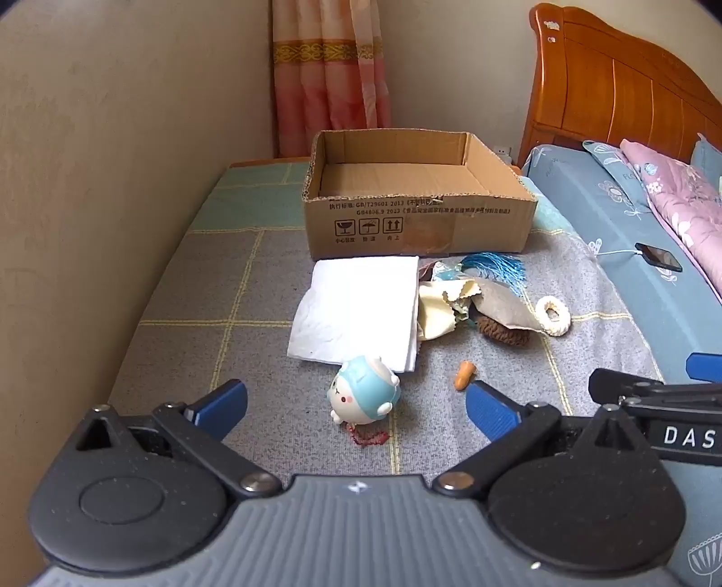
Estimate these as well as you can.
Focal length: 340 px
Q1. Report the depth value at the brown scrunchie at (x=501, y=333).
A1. About 26.6 centimeters

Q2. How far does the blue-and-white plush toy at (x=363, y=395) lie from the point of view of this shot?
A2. About 21.3 centimeters

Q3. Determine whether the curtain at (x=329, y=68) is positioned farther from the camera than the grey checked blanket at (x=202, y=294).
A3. Yes

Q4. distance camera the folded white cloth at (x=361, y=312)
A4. About 28.0 centimeters

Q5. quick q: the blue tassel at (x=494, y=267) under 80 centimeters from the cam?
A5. Yes

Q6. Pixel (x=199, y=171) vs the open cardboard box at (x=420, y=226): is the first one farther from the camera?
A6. Yes

